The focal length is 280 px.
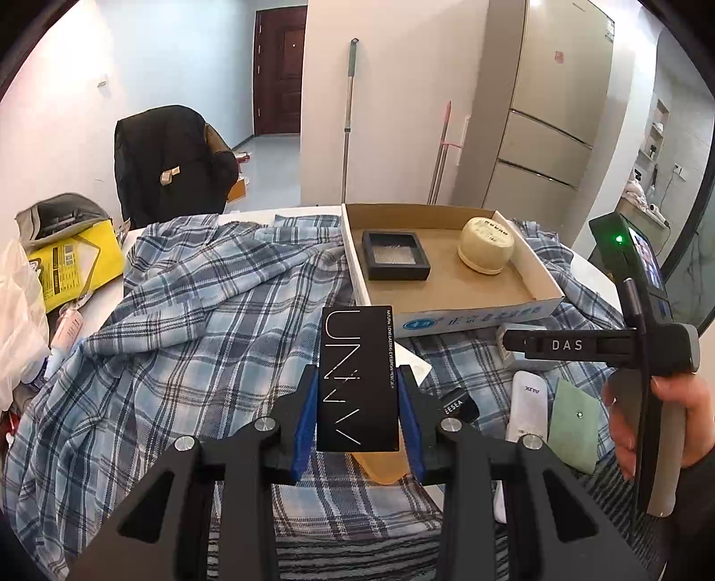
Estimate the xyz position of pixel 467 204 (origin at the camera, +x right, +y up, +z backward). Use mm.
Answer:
(603, 533, -1362)

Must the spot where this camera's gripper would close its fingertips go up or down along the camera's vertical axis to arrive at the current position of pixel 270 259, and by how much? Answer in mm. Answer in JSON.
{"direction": "up", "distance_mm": 84}

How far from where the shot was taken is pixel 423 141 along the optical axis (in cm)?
135.9

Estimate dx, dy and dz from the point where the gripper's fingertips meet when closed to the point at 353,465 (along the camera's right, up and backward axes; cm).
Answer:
(-0.3, -8.0, -3.9)

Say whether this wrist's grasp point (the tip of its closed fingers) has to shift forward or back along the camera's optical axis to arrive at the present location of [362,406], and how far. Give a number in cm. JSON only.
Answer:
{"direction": "back", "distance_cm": 2.4}

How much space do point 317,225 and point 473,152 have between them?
130.2 centimetres

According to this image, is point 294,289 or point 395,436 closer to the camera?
point 395,436

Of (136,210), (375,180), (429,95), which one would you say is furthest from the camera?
(375,180)

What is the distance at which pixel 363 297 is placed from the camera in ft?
0.761

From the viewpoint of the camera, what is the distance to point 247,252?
310 millimetres

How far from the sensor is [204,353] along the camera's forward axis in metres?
0.218

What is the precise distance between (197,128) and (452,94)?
4.381 ft

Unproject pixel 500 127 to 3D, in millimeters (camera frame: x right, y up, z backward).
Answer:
(631, 771, -914)

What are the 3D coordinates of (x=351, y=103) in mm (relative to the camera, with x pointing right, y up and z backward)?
(-31, 1071, -1199)

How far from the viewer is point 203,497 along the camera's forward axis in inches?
2.04

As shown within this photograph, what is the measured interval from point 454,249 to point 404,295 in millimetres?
125

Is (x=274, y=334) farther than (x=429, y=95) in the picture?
No

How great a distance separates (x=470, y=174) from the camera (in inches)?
50.91

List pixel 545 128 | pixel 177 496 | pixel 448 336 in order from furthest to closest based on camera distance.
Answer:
pixel 545 128, pixel 448 336, pixel 177 496

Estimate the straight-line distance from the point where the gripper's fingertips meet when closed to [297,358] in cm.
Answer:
10.3

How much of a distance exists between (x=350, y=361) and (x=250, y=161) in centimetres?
327.5

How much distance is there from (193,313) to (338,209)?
0.278 meters

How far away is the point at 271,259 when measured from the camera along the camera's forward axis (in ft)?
1.015

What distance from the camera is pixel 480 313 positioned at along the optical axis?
0.792 feet

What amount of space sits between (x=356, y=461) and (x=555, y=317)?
0.308 m

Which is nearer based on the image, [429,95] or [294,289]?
[294,289]

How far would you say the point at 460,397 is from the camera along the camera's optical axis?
0.609 ft
